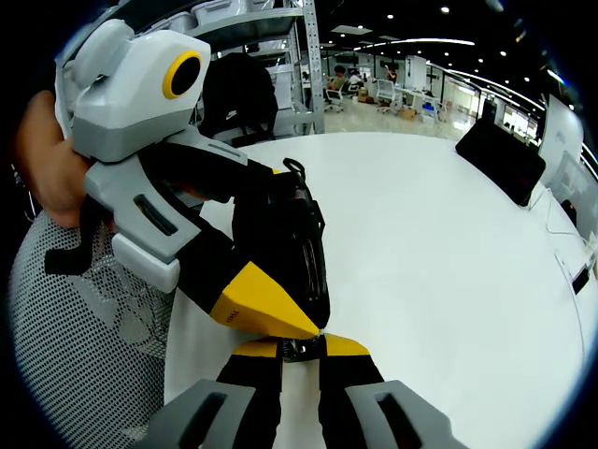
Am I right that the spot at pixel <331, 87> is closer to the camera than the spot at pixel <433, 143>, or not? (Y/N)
N.
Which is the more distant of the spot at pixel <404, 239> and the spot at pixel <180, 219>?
The spot at pixel <404, 239>.
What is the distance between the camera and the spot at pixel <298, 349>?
113 mm.
